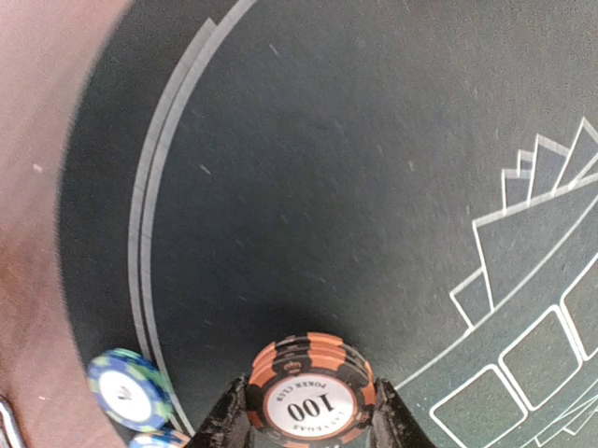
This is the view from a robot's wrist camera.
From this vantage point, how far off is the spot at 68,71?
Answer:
10.3 centimeters
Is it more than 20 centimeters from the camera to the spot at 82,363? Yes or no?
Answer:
No
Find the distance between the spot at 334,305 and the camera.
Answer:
10.4 centimeters
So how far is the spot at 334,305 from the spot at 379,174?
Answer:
4.6 centimeters
